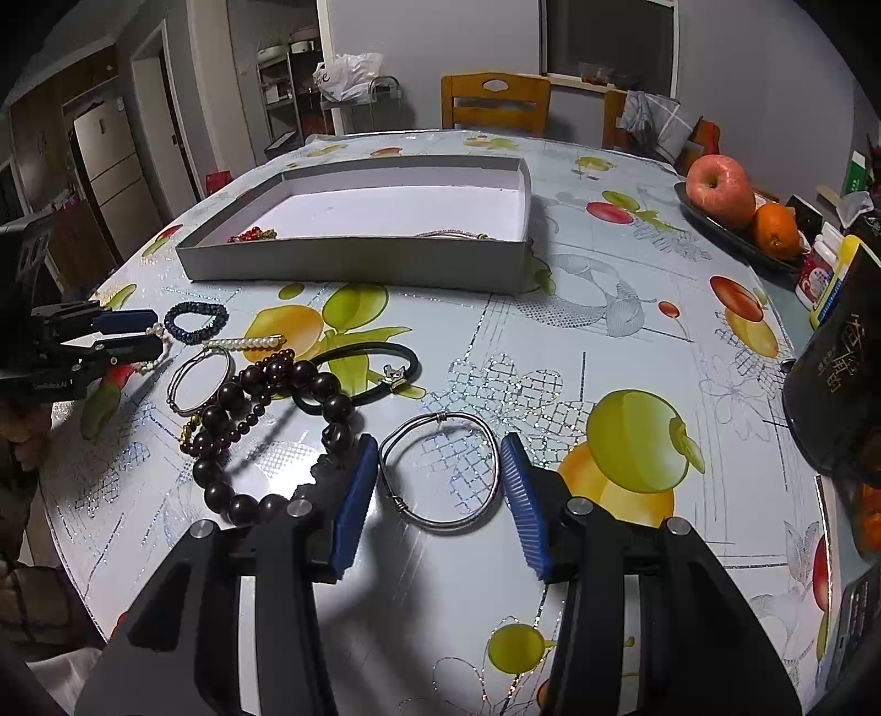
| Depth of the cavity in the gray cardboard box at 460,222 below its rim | 3.5 cm |
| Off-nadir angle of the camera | 42° |
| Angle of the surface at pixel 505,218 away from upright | 89° |
